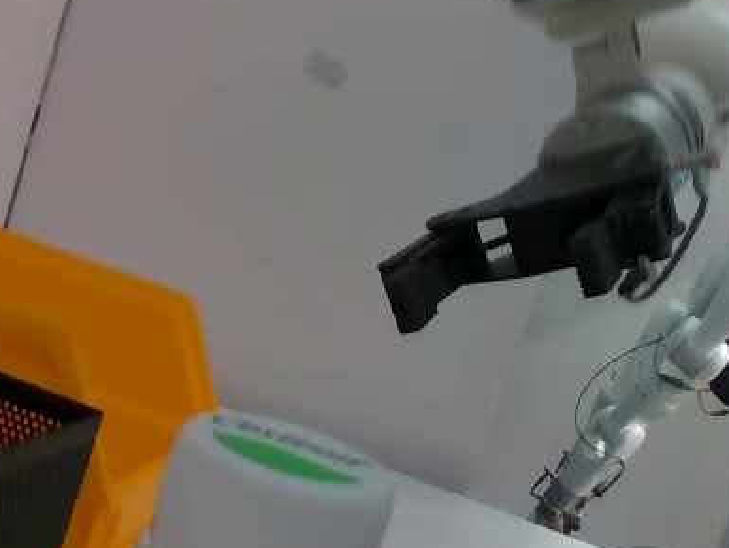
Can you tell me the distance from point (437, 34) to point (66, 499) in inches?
22.06

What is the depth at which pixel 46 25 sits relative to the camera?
87.7 centimetres

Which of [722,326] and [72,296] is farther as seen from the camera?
[722,326]

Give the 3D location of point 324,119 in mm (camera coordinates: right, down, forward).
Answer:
(-29, -116, 877)

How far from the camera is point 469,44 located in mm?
854

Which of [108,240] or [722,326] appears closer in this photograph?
[108,240]

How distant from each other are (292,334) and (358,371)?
59 mm

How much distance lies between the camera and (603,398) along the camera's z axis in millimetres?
2060

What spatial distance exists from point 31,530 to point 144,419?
0.689ft

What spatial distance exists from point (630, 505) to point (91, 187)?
76.15 inches

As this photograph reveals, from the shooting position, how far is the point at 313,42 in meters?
0.873

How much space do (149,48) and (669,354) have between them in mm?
1282

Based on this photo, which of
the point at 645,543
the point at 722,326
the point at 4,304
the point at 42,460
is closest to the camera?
the point at 42,460

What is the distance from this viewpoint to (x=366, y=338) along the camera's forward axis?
34.90 inches

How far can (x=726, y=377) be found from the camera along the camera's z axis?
2014 millimetres

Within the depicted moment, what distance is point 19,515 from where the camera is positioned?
1.145 ft

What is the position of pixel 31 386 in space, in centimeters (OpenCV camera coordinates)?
(-11.0, 3.8, 39.1)

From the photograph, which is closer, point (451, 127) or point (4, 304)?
point (4, 304)

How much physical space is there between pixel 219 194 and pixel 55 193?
5.05 inches

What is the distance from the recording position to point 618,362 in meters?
2.116

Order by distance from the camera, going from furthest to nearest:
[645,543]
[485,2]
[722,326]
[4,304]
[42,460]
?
[645,543] → [722,326] → [485,2] → [4,304] → [42,460]

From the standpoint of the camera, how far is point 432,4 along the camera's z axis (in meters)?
0.856

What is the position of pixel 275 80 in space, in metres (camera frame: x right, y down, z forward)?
(-0.066, -0.146, 0.880)
